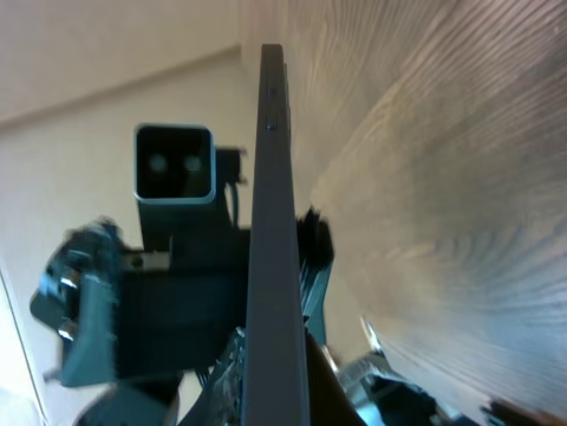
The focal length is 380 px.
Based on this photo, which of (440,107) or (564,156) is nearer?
(564,156)

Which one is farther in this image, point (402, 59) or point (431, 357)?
point (431, 357)

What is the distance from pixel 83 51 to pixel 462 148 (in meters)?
0.683

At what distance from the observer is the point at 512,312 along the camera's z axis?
34.6cm

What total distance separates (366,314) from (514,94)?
65.7 centimetres

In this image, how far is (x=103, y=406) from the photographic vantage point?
22.8 centimetres

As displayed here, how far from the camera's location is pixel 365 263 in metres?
0.690

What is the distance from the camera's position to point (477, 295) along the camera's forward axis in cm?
38.8

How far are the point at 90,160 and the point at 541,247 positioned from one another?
88.0 centimetres

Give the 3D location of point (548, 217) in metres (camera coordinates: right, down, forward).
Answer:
(0.184, 0.003, 0.262)

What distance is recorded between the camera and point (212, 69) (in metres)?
0.946

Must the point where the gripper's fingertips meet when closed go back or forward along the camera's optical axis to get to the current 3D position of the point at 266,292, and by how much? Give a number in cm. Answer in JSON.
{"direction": "back", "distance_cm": 2.5}

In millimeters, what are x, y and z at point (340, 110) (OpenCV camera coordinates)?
(77, -137, 514)

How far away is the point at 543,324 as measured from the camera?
31.3cm

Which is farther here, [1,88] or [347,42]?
[1,88]

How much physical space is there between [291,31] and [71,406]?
34.07 inches

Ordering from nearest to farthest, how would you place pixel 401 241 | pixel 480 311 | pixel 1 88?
1. pixel 480 311
2. pixel 401 241
3. pixel 1 88

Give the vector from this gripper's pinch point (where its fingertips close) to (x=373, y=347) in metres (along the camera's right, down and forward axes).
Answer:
(0.207, 0.274, 0.784)

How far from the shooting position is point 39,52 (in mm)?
658

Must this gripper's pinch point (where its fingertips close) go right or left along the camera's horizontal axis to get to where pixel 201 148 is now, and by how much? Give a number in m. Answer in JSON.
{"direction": "left", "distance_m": 0.046}

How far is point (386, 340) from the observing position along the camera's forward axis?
774 mm

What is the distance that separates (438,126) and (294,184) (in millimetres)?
623

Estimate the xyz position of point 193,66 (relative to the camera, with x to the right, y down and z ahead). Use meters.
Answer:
(-0.212, -0.342, 0.896)

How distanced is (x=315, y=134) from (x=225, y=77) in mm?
411

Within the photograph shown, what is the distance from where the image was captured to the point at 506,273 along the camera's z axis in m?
0.331

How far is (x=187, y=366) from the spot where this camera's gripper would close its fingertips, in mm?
90

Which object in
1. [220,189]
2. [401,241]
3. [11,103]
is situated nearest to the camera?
[220,189]
